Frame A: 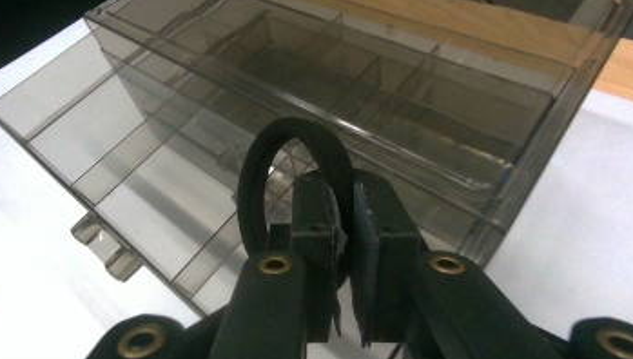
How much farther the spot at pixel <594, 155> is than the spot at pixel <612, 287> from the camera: 5 centimetres.
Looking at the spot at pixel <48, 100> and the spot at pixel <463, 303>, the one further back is the spot at pixel <48, 100>.
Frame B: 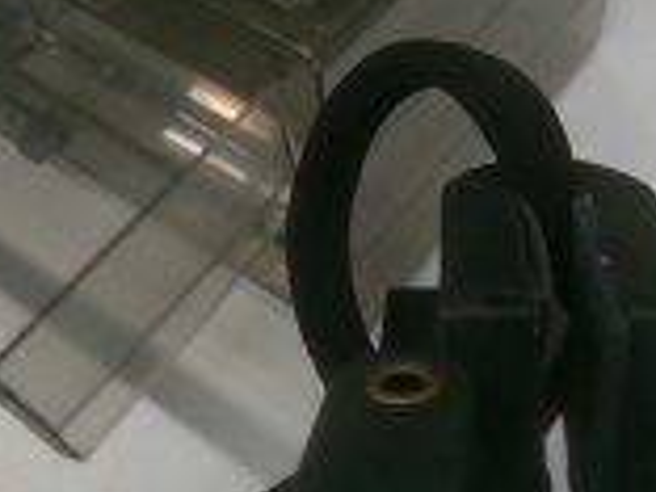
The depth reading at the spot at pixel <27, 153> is 28 centimetres.
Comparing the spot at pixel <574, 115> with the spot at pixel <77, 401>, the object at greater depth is the spot at pixel <574, 115>.
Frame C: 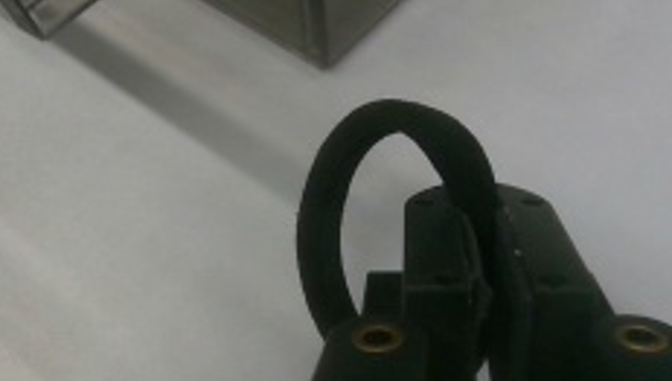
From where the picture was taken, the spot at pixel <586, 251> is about 16 centimetres away.
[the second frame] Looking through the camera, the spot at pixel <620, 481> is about 8 centimetres away.
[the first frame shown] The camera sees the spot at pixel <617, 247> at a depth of 21 centimetres.
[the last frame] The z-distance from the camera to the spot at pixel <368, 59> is 20 centimetres.
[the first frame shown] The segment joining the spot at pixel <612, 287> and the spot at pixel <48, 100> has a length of 31 centimetres.
